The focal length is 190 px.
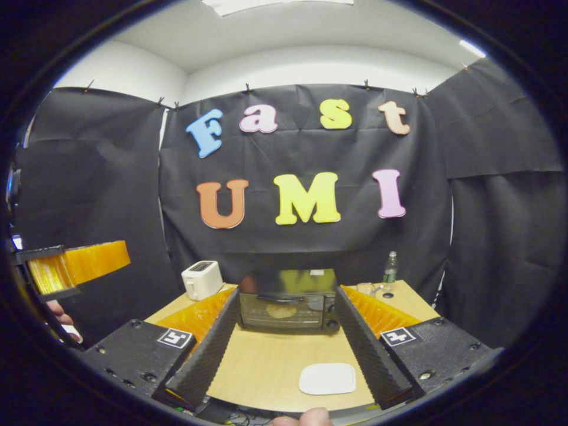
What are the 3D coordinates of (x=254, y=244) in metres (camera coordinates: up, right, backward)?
(-0.200, -0.167, -1.053)

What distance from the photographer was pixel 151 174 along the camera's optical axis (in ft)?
2.908

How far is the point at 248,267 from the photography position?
41.18 inches

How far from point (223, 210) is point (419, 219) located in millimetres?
1162

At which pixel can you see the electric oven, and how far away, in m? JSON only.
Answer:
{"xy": [287, 306], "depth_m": 0.506}

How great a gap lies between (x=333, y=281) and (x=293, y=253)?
448 mm

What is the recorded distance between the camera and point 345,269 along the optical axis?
3.204ft

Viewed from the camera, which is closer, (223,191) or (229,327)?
(229,327)

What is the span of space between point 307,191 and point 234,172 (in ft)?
1.440

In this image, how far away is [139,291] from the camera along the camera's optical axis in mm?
779

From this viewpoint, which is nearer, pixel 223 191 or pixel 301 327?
pixel 301 327

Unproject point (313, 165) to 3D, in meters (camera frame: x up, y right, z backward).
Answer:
(0.300, 0.164, -1.024)

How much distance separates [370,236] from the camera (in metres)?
0.955

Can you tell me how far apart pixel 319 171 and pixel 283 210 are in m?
0.323

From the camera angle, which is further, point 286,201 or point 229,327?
point 286,201

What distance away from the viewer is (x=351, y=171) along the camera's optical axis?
0.993 metres

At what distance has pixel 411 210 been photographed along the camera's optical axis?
0.921 metres

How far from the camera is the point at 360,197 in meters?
0.981
